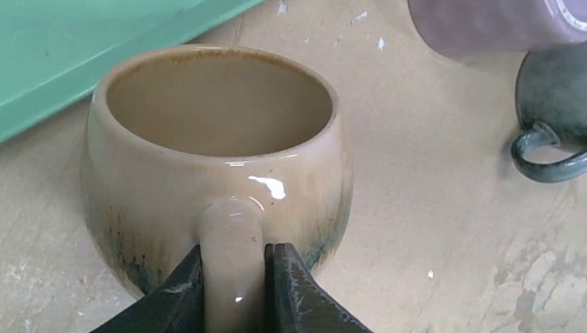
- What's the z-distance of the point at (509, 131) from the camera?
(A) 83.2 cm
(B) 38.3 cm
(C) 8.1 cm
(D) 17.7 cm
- B
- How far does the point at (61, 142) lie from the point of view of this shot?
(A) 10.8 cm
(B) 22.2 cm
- B
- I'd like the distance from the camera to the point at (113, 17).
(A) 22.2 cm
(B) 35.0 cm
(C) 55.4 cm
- A
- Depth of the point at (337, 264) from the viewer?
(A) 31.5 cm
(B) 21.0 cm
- A
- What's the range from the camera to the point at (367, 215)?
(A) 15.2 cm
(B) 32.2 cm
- B
